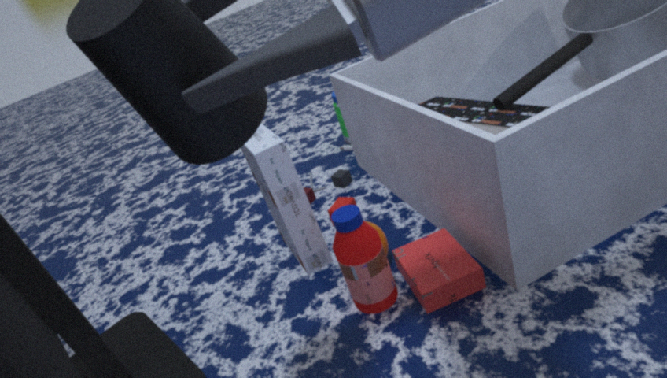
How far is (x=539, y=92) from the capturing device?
2.645 feet

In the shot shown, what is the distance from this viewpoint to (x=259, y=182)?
0.58m

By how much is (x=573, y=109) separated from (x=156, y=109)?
0.34m

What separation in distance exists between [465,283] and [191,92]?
342 mm

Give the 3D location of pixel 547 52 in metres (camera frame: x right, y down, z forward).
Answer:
(0.402, -0.257, 0.839)

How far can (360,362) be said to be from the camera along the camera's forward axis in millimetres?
434

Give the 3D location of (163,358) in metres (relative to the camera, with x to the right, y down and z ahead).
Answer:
(-0.195, 0.195, 0.512)

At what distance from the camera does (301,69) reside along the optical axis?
0.701 feet

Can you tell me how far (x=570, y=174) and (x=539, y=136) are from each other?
0.06m

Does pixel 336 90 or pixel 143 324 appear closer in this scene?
pixel 143 324

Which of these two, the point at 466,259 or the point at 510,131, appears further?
the point at 466,259

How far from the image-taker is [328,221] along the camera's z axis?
0.67 meters

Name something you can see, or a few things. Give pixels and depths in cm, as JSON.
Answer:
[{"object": "block", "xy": [341, 178], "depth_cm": 72.8}, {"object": "cup", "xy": [164, 68], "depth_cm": 21.6}, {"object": "box", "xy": [286, 198], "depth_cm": 52.4}]

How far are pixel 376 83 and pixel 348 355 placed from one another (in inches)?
17.83

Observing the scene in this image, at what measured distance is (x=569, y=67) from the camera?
2.815 feet

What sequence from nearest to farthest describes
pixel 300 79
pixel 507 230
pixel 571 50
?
pixel 507 230 < pixel 571 50 < pixel 300 79

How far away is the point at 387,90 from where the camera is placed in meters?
0.75

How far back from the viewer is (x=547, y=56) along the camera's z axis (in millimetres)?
843
